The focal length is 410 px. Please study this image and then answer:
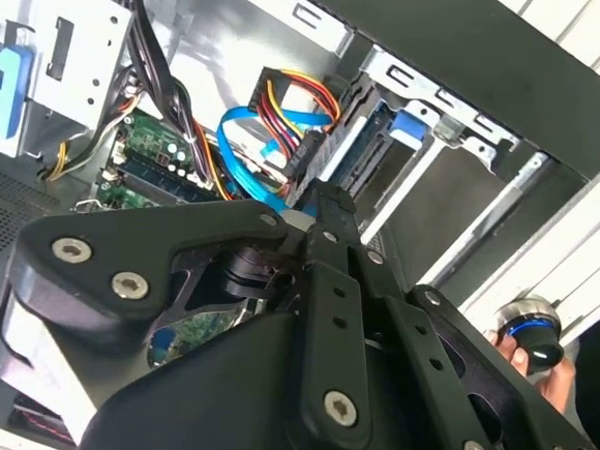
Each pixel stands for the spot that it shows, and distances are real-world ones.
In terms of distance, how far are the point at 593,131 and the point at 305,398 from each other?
189 mm

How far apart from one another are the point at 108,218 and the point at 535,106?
6.94 inches

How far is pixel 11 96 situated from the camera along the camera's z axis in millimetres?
188

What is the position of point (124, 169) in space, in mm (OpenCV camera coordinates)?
(-148, -47, 345)

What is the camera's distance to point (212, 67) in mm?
342

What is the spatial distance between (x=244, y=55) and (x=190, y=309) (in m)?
0.284

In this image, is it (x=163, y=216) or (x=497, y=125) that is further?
(x=497, y=125)

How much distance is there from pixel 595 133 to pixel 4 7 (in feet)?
0.859

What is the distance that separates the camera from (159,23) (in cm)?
27.2

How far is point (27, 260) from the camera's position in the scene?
6.4 centimetres

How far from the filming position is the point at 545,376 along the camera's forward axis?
0.455 m

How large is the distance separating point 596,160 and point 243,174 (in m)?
0.163

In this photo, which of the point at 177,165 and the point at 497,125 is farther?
the point at 177,165

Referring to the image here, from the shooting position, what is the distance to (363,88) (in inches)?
9.86

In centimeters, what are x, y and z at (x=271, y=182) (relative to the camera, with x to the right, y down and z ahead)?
(-2.4, -3.6, 35.5)

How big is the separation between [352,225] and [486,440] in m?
0.084

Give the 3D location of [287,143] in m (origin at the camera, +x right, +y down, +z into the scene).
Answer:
(-0.006, -0.038, 0.192)

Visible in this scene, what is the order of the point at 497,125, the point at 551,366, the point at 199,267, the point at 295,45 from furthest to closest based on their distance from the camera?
1. the point at 551,366
2. the point at 295,45
3. the point at 497,125
4. the point at 199,267

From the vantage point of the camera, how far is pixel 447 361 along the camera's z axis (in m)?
0.086

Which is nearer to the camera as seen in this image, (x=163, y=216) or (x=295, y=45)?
(x=163, y=216)

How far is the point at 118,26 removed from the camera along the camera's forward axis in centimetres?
18.1

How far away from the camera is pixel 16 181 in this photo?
0.349 m

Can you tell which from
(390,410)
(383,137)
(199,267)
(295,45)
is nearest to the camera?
(390,410)
